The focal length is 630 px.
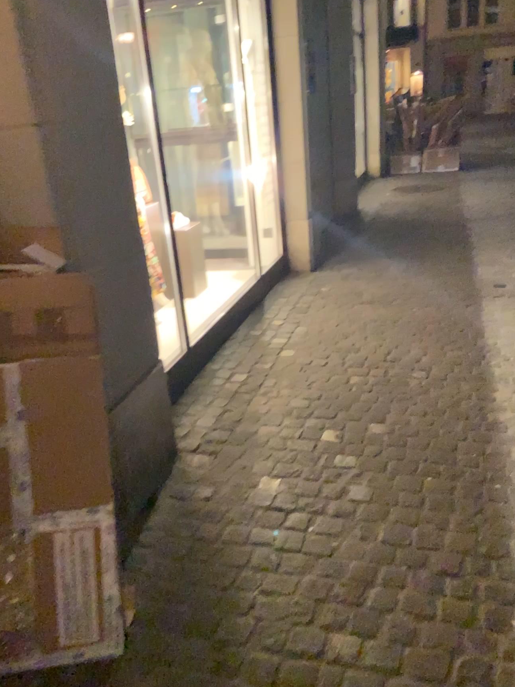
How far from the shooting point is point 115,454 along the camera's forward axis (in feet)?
7.39

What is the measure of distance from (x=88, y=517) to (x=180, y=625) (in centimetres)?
41

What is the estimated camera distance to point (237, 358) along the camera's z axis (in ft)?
12.0

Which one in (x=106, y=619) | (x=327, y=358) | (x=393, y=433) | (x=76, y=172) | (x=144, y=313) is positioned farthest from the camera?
(x=327, y=358)

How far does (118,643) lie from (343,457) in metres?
1.18

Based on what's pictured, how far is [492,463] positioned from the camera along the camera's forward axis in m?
2.47

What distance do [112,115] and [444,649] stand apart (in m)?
1.85

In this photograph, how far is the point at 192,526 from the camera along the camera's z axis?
7.24ft

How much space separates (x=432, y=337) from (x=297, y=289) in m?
1.39

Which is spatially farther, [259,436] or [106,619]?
[259,436]

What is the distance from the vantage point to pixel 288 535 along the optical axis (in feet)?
6.96

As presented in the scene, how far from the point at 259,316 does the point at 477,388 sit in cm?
168

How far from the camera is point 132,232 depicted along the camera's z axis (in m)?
2.27

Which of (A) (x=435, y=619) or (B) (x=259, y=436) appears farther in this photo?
(B) (x=259, y=436)

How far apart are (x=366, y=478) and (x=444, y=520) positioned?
0.37 m

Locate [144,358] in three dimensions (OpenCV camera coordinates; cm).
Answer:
(-42, 6, 235)

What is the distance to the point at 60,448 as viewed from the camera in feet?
5.49

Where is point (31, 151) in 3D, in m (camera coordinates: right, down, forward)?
(-0.63, -0.53, 1.77)

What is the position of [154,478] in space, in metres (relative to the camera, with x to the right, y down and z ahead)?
(-0.39, 0.51, 2.37)

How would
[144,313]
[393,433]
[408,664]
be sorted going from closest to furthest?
[408,664], [144,313], [393,433]

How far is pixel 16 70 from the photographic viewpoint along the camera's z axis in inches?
66.8

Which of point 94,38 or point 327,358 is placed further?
point 327,358

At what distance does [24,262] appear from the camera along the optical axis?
1.81 meters
